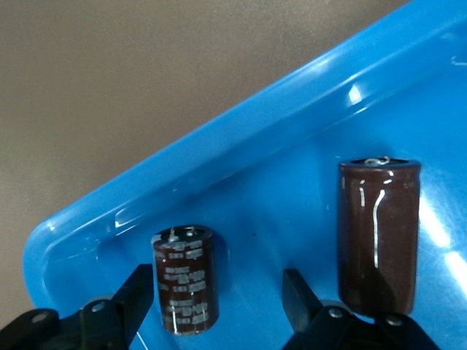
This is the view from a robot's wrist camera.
Camera's-eye view: which sideways move, right or left, would carry the gripper clear of the brown electrolytic capacitor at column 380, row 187?
1. right
2. left
2. left
Should a centred tool travel away from or towards the left side of the frame to grab the brown electrolytic capacitor?
1. away from
2. towards
1. away from
